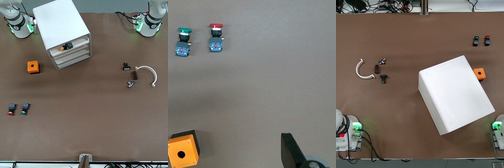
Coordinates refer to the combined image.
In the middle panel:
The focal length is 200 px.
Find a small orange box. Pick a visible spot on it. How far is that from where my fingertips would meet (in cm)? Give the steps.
Where the fingertips would meet: at (222, 137), depth ≈ 16.4 cm
Small orange box: at (182, 149), depth ≈ 55.6 cm
Ahead = object depth − fingertip depth = 55.6 − 16.4 = 39.2 cm
Right of the fingertips ≈ -13.9 cm
Down from the fingertips ≈ 17.8 cm
Straight-line distance = √(ahead² + right² + down²) = √(39.2² + (-13.9)² + 17.8²) = 45.2 cm
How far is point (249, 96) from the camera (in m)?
0.60
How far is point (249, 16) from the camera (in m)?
0.57
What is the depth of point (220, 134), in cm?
61.6
